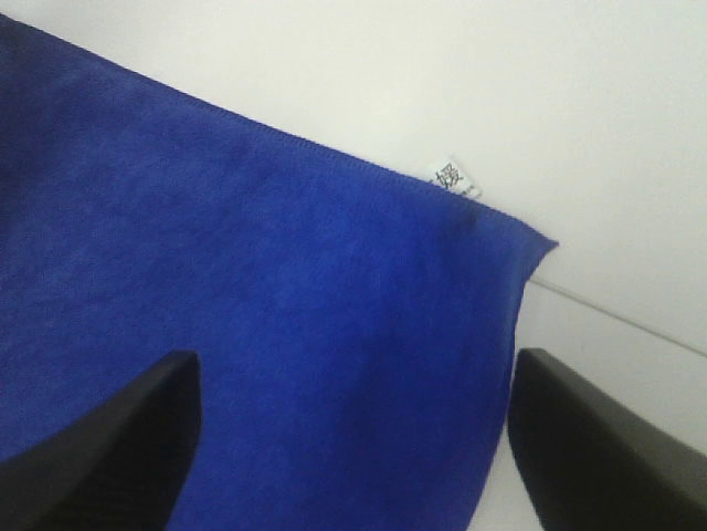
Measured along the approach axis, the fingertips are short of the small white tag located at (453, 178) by 14.7 cm.
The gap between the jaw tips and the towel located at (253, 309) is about 12.8 cm.
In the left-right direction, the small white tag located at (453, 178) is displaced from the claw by 4.9 cm to the right.
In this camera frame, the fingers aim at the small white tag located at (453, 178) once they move up.
